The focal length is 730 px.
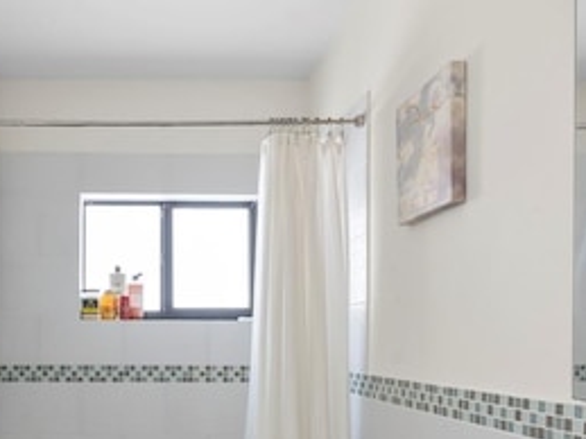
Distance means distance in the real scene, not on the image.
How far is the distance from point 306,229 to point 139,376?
3.87 feet

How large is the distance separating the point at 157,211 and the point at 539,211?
2.31 meters

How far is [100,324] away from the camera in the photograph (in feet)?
10.8

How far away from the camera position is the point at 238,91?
3616 millimetres

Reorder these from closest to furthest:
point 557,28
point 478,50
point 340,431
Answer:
point 557,28 → point 478,50 → point 340,431

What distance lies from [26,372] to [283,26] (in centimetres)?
188

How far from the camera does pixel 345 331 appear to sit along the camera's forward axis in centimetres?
262

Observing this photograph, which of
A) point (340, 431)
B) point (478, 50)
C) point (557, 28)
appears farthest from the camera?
point (340, 431)

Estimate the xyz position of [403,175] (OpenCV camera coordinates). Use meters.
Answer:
(0.31, -0.12, 2.31)

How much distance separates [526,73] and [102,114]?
2216 millimetres

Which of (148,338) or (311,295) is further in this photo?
(148,338)

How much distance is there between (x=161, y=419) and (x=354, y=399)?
1037 millimetres

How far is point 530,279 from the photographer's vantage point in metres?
1.66

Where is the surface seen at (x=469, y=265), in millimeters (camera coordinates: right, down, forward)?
(420, 123, 1928)

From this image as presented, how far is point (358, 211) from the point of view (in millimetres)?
2838

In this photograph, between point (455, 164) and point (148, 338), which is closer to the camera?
point (455, 164)

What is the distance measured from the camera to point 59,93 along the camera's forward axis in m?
3.43

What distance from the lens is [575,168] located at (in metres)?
1.52

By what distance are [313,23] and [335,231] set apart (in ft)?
2.91

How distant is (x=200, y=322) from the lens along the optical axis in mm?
3397

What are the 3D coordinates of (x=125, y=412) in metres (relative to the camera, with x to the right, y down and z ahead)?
(-0.77, 0.90, 3.27)

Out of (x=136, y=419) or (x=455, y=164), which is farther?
(x=136, y=419)

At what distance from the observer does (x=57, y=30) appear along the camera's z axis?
116 inches
